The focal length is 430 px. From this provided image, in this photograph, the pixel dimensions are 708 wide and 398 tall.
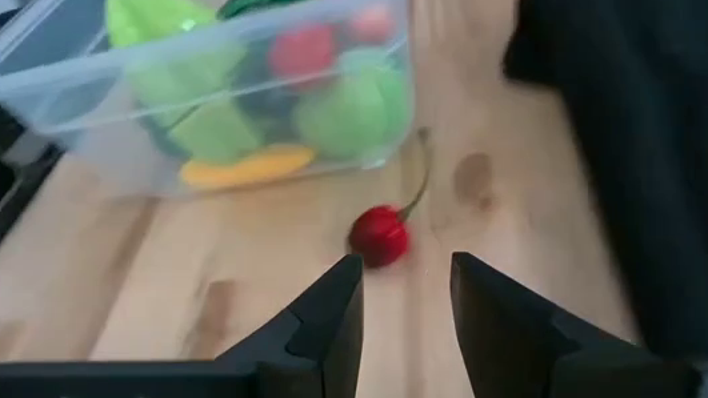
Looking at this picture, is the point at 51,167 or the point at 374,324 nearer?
the point at 374,324

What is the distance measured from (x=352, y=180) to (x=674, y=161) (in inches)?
4.75

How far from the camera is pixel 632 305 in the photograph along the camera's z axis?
0.123 metres

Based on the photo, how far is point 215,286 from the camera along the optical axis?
17.6cm

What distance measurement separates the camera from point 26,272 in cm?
21.5

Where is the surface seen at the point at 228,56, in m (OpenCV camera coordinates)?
(-0.039, -0.045, 0.138)

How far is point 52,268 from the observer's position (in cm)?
21.1

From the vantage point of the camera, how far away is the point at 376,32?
0.138 m

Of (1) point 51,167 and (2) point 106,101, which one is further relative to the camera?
(1) point 51,167

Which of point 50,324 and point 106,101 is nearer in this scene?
point 106,101

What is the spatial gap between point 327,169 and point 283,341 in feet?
0.453

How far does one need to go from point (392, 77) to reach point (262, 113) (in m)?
0.052

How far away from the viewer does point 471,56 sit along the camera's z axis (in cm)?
22.8

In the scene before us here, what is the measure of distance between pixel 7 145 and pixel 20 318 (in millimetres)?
111

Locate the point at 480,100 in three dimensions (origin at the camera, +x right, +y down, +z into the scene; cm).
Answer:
(6.1, -4.7, 20.5)

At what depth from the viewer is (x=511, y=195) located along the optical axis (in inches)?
6.50

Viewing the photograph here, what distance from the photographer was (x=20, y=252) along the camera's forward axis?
0.226 metres
